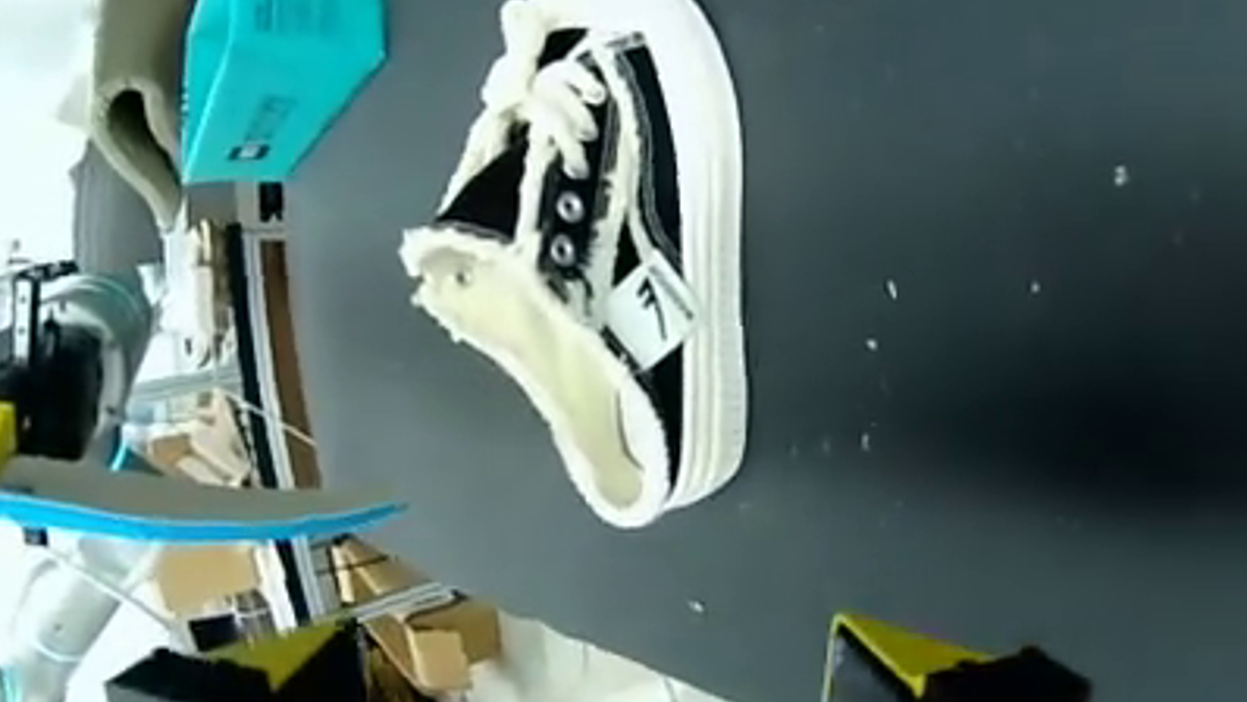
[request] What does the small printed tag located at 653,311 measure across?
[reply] 3.5 centimeters
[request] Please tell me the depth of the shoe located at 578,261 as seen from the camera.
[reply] 23.5 centimeters
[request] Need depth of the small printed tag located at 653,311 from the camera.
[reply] 24.9 centimeters
